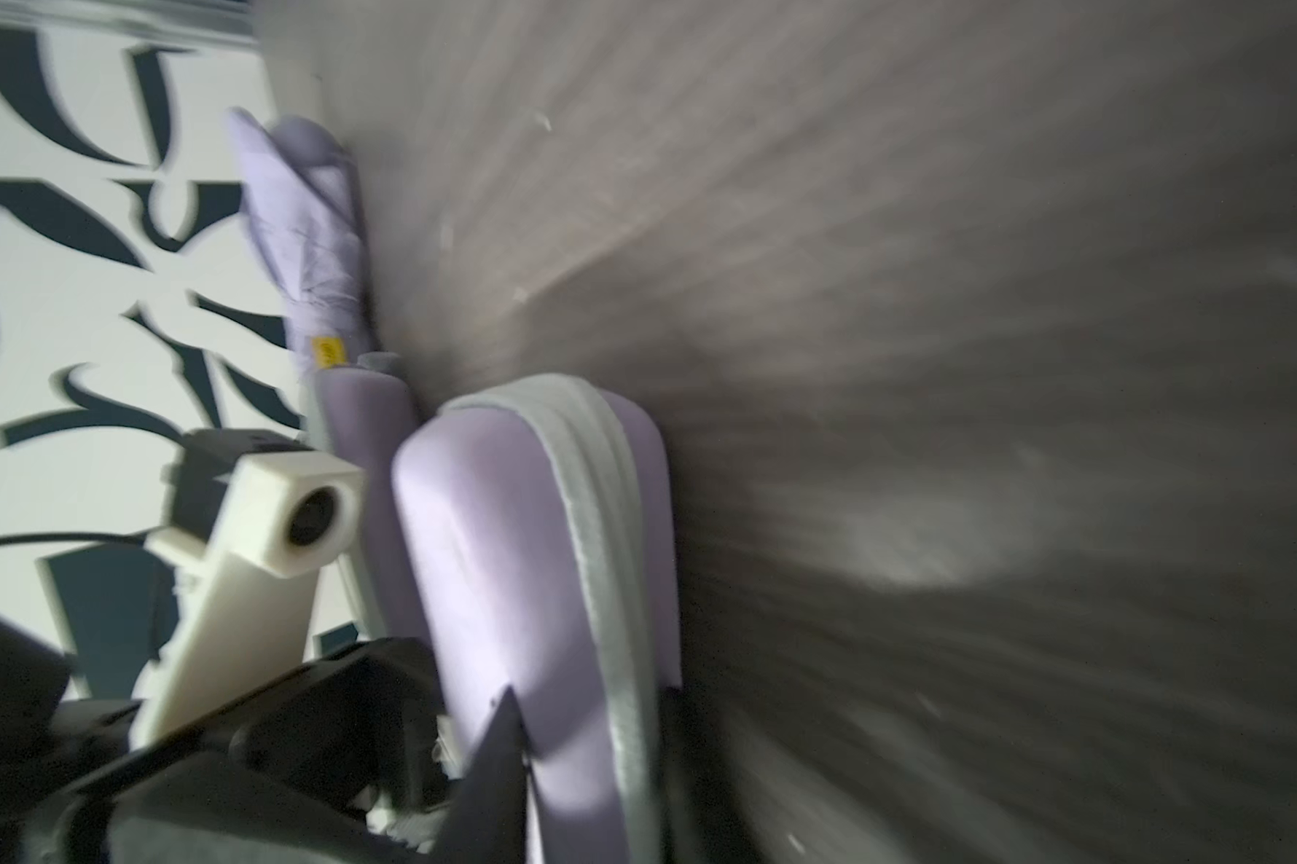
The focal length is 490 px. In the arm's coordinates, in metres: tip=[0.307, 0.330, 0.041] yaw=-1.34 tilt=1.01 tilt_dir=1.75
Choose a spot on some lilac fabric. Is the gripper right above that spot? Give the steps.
Lilac fabric: at (484, 519)
Spot straight below the gripper: (705, 658)
Error right in the picture ≈ -0.010 m
Error up in the picture ≈ 0.041 m
Picture right, in the arm's axes = (cos(yaw), sin(yaw)) = (cos(-1.34), sin(-1.34)) = (0.229, -0.973)
Picture up, in the arm's axes = (-sin(yaw), cos(yaw)) = (0.973, 0.229)
Move = error right × picture right + error up × picture up = -0.010 × (0.229, -0.973) + 0.041 × (0.973, 0.229) = (0.038, 0.019) m
New position = tip + move = (0.307, 0.330) + (0.038, 0.019) = (0.345, 0.349) m
Length of the move = √(0.038² + 0.019²) = 0.042 m
Lined up (within 0.02 m)? 0.042 ≥ 0.02, so no
